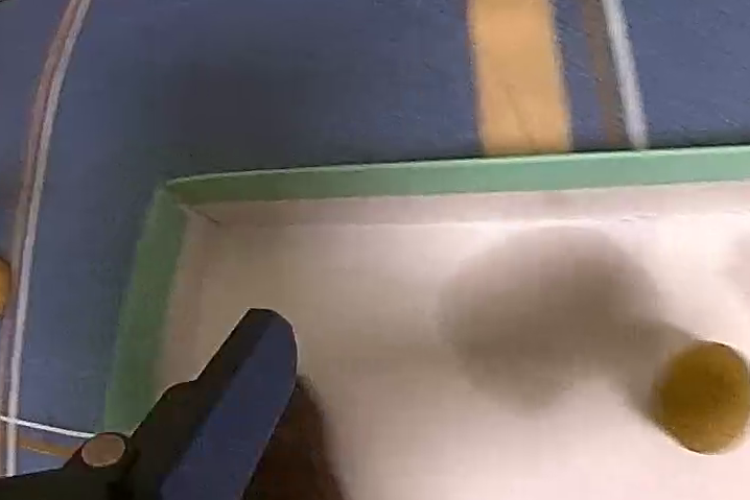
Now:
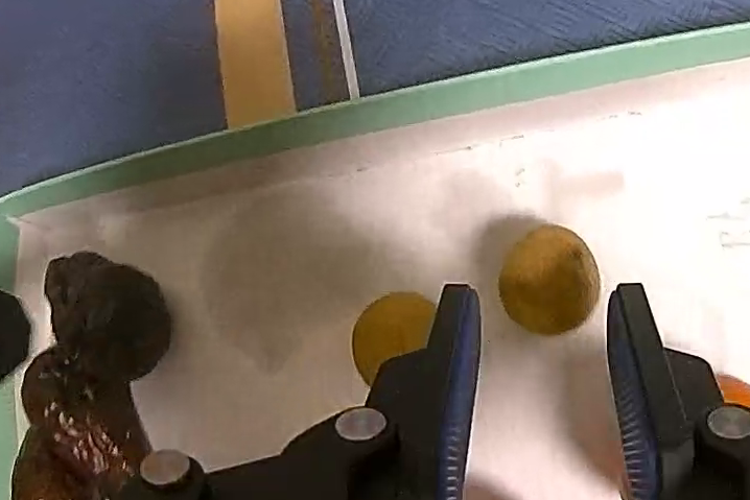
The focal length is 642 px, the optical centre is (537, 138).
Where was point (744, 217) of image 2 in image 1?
out of view
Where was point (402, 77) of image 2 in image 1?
[691, 135]
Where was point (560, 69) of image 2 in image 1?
out of view
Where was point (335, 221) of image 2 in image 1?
[617, 268]
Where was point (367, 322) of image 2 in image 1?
[684, 371]
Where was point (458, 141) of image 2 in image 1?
out of view
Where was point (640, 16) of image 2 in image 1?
out of view
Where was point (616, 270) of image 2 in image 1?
out of view
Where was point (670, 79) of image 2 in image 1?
out of view
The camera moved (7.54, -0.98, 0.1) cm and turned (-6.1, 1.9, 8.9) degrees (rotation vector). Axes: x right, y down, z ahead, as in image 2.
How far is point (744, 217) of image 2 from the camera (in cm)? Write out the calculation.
Same point in image 1: out of view, so can't triangulate
Depth by eye ~ 15.7 cm
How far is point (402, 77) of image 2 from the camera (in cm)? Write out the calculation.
Same point in image 1: (691, 135)
Lens distortion: small
Corrected for the turn = (691, 135) rotated by (6.1, -1.9, -8.9) degrees = (662, 45)
Disparity in x = 662 - 402 = 260 px
Pixels from centre = 662 - 537 = 125 px
Depth = (focal length * move right - pixels from centre * move ahead) / disparity = (642 * 7.54 - 125 * 0.1) / 260 = (4840.68 - 12.5) / 260 = 4828.18 / 260 = 18.6 cm
